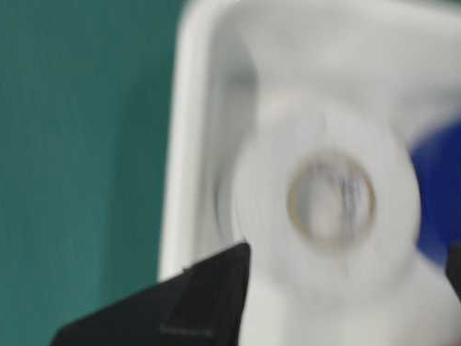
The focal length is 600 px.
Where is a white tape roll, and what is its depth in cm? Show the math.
Position in the image: (325, 202)
Edges: (241, 153), (413, 250)
Size in pixels = √((413 − 241)² + (250 − 153)²) = 197 px
Physical size ≈ 7.8 cm
Depth = focal length × physical size / size in pixels = 600 × 7.8 / 197 = 23.8 cm
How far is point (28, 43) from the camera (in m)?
0.209
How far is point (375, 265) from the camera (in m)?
0.234
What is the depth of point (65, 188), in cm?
21.2
